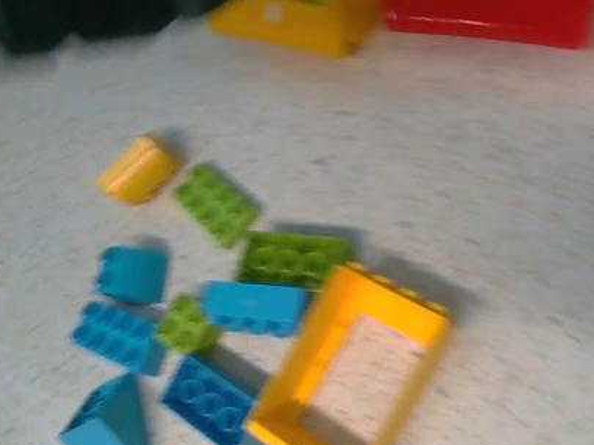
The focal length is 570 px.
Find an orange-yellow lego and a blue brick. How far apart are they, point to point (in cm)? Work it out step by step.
Orange-yellow lego: pixel (355, 293), depth ≈ 30.6 cm
Blue brick: pixel (257, 308), depth ≈ 30.8 cm
Offset in the image plane ≈ 5.3 cm
Depth offset = 30.8 - 30.6 = 0.2 cm
Straight-line distance = √(offset in the image plane² + depth offset²) = √(5.3² + 0.2²) = 5.3 cm
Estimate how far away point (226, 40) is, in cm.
42.4
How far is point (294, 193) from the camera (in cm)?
36.0
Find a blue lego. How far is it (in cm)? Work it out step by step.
Position in the image: (118, 336)
Edge pixels: (112, 360), (132, 314)
Size in the image = √((132 - 112)² + (360 - 314)²) = 50 px
Real size ≈ 3.0 cm
Distance from the camera = focal length × real size / size in the image = 570 × 3.0 / 50 = 34.2 cm
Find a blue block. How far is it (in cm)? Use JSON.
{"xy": [105, 432], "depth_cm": 32.3}
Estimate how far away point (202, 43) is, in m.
0.434
